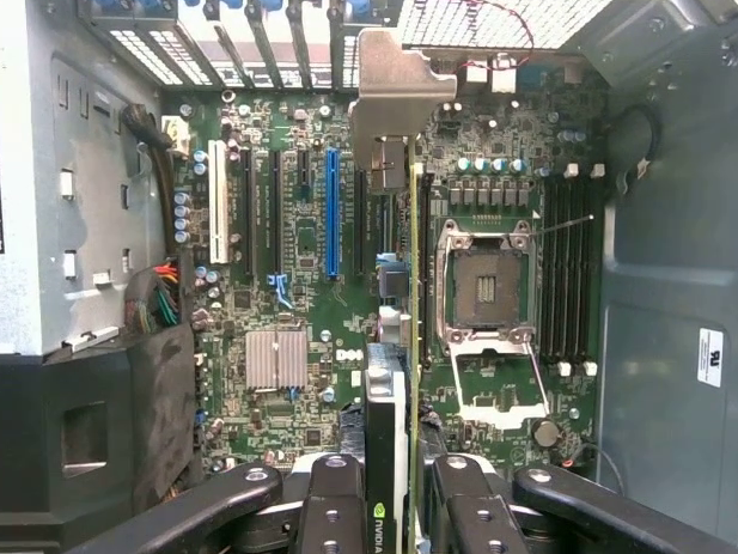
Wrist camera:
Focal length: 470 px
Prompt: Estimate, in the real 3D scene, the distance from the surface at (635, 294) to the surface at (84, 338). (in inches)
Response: 13 in

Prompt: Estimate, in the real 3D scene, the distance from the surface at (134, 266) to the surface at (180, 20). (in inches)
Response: 6 in

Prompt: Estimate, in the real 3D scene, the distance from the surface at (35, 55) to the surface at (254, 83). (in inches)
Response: 6 in

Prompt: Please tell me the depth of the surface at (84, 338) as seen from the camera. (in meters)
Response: 0.23 m

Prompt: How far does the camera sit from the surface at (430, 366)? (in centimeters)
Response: 36 cm

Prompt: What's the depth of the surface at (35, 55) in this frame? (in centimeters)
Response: 20 cm

